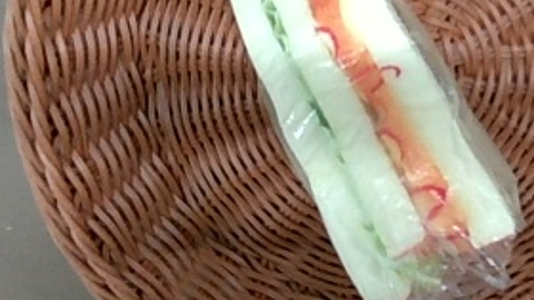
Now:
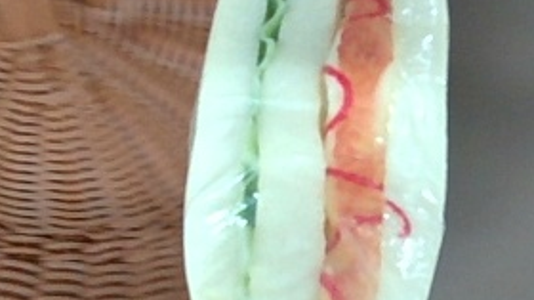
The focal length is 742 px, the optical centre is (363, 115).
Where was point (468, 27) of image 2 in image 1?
out of view
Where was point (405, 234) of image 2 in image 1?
moved
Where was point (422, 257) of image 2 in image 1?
moved
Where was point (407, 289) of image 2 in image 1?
moved
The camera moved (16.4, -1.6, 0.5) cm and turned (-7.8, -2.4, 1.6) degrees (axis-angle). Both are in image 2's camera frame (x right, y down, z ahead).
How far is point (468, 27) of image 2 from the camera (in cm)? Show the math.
Match in image 1: out of view, so can't triangulate
Estimated depth ≈ 30.1 cm
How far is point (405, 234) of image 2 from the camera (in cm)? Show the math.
Match in image 1: it moved, so can't triangulate
Estimated depth ≈ 12.7 cm
